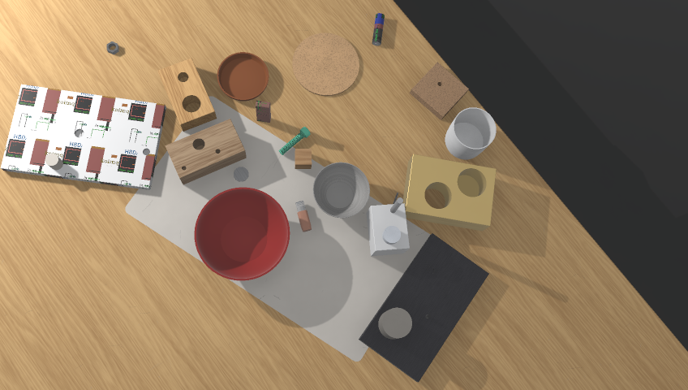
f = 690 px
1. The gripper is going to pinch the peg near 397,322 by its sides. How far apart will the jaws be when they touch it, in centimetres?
4.1
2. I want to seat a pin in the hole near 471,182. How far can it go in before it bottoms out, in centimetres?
3.8
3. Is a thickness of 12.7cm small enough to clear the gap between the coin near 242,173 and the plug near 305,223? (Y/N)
N
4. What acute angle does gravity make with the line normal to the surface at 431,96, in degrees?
0
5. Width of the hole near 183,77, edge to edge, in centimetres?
1.6
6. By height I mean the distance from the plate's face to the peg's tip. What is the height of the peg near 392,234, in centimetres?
1.2
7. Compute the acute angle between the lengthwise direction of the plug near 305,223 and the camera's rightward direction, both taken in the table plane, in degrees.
74
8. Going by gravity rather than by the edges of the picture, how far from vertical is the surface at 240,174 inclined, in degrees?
90
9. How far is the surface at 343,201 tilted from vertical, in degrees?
90
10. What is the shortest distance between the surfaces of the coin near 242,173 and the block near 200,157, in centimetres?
0.9
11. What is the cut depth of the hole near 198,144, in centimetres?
3.4
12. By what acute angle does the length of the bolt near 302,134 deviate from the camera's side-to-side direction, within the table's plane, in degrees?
43
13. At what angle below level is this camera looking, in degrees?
75
